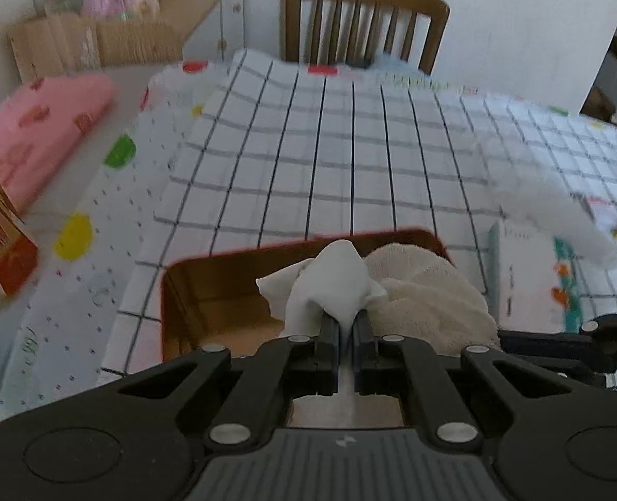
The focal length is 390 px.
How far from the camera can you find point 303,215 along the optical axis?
13.47 inches

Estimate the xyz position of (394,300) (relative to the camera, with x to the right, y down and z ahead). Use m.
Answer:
(0.035, 0.021, 0.154)

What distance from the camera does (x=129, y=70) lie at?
500 millimetres

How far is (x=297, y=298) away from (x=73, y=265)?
0.242m

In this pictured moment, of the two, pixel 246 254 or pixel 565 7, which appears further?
pixel 565 7

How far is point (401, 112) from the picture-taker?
451 millimetres

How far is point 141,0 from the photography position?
1.801ft

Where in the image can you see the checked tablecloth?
[327,151]

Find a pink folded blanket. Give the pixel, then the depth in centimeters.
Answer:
(45, 131), 37.9 centimeters

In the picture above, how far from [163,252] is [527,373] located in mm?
290

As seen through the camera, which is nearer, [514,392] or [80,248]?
[514,392]

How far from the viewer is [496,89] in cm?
116.9

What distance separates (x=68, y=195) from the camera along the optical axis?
0.342 m

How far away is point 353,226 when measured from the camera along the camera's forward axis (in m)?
0.336

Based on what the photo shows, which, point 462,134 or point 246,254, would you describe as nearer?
point 246,254

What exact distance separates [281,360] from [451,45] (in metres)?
1.269

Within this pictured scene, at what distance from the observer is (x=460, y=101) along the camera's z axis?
48.3 centimetres

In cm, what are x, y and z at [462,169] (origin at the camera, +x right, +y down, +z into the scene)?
(16.7, -8.8, 39.3)

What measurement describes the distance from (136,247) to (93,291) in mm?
55
